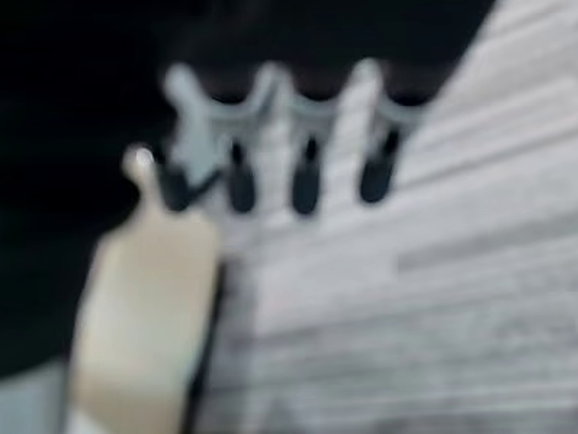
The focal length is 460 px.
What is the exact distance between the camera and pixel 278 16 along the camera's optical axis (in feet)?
0.238

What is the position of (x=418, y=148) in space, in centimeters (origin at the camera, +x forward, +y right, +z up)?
(62.0, 16.8, 8.6)

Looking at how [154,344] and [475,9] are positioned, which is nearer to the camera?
[475,9]

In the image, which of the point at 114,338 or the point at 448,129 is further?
the point at 448,129

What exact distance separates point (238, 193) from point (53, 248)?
0.263 ft

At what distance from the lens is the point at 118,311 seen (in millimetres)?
465

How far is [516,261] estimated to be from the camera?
44.4 cm

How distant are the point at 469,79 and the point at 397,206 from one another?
8.82 inches

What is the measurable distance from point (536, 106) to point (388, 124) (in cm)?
53.0

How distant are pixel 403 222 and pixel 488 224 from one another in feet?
0.314

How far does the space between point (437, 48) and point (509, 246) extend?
0.427 metres

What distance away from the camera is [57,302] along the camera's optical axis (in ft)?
0.225

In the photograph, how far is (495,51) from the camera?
674 millimetres

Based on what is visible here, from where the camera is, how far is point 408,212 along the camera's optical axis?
1.822ft

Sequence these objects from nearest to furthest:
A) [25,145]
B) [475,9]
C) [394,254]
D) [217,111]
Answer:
[25,145], [475,9], [217,111], [394,254]

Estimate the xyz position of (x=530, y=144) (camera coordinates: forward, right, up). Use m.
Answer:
(0.531, 0.267, 0.078)

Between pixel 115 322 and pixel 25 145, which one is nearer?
pixel 25 145

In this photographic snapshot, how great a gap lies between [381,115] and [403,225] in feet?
1.456

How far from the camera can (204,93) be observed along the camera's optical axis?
0.367 feet

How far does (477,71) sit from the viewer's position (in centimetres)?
66.3

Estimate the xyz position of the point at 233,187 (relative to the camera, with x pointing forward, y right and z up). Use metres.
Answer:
(0.139, -0.017, 0.008)

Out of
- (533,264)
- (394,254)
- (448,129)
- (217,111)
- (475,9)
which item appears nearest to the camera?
(475,9)

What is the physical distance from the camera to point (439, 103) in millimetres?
659
